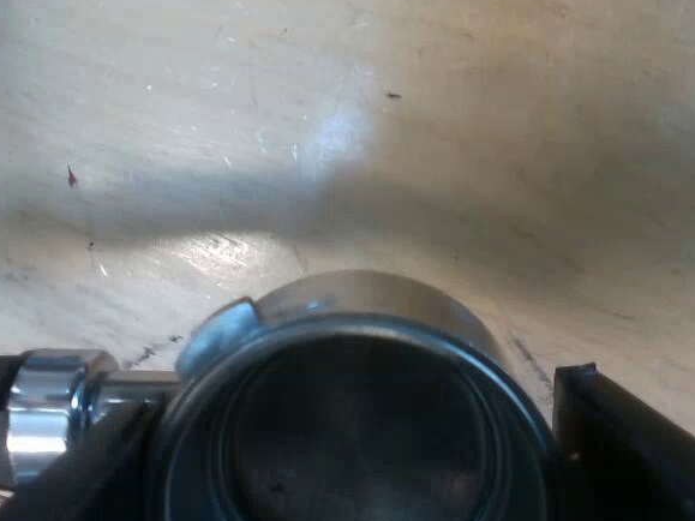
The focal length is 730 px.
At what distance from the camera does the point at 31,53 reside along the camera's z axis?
8.80 inches

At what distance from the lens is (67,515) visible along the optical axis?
0.075 m

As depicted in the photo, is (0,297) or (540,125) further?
(0,297)

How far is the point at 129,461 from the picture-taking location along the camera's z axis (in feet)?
0.296

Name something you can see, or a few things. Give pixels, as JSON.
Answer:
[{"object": "metal holder", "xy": [359, 306]}]

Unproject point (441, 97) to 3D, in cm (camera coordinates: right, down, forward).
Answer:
(2.7, -4.7, 21.3)

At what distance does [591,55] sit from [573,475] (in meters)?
0.138

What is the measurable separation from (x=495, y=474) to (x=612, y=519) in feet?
0.094

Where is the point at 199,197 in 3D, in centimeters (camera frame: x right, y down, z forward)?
(-4.6, -2.0, 22.8)

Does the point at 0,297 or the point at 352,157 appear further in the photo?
the point at 0,297

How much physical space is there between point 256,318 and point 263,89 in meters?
0.127

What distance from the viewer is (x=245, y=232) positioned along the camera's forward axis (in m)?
0.229

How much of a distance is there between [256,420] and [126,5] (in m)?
0.145

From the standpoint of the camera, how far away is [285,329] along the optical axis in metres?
0.101

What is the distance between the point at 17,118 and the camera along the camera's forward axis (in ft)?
0.752

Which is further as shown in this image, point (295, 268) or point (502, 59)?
point (295, 268)

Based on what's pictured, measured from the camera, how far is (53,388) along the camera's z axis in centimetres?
12.9

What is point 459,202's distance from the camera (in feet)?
0.720
